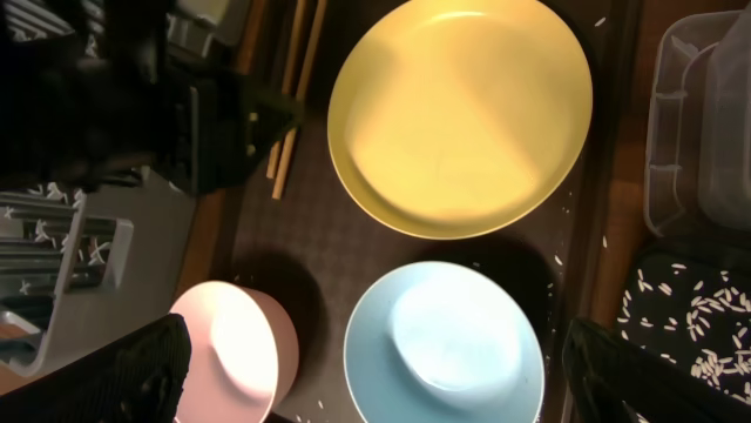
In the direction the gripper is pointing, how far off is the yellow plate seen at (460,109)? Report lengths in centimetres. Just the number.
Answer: 21.6
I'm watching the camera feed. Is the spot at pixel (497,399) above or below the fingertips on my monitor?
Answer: below
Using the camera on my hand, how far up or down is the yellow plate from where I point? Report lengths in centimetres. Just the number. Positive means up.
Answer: 2.1
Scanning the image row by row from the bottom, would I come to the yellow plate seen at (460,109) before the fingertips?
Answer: no
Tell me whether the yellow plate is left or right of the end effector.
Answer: right
